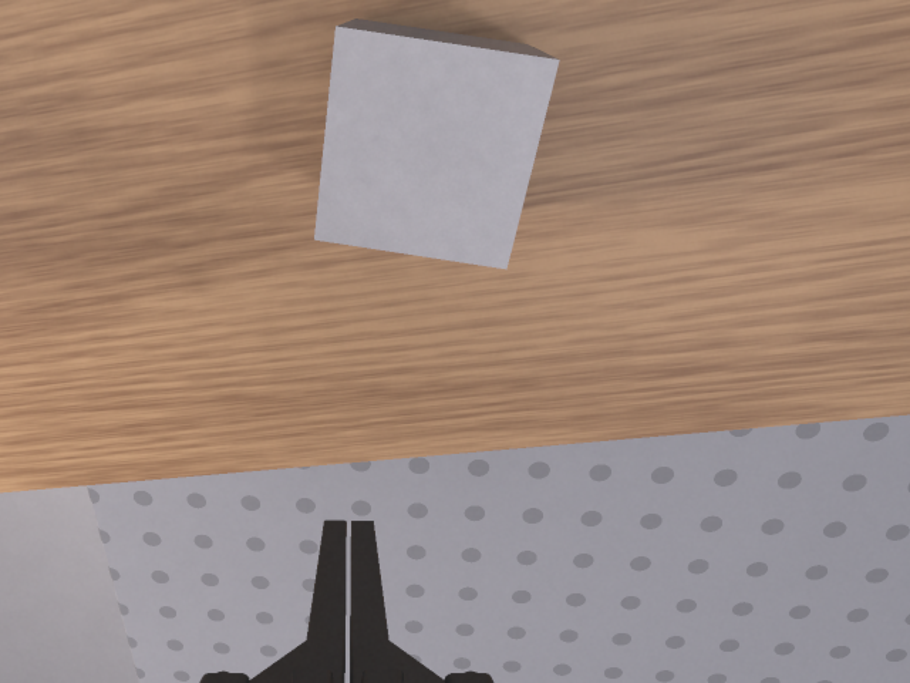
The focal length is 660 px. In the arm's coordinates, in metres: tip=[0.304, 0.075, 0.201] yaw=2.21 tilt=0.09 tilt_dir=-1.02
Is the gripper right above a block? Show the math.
Block: at (430, 141)
Where the gripper would land: (378, 327)
Gap right in the picture ≈ 0.015 m
Gap up in the picture ≈ 0.080 m
Picture right, in the arm's axes = (cos(yaw), sin(yaw)) = (cos(2.21), sin(2.21)) = (-0.597, 0.803)
Picture up, in the arm's axes = (-sin(yaw), cos(yaw)) = (-0.803, -0.597)
Move = gap right × picture right + gap up × picture up = 0.015 × (-0.597, 0.803) + 0.080 × (-0.803, -0.597) = (-0.073, -0.036) m
Goal = tip + move = (0.304, 0.075) + (-0.073, -0.036) = (0.231, 0.039) m
Distance to move = √((-0.073)² + (-0.036)²) = 0.081 m
Lined up (within 0.02 m)? 0.081 ≥ 0.02, so no
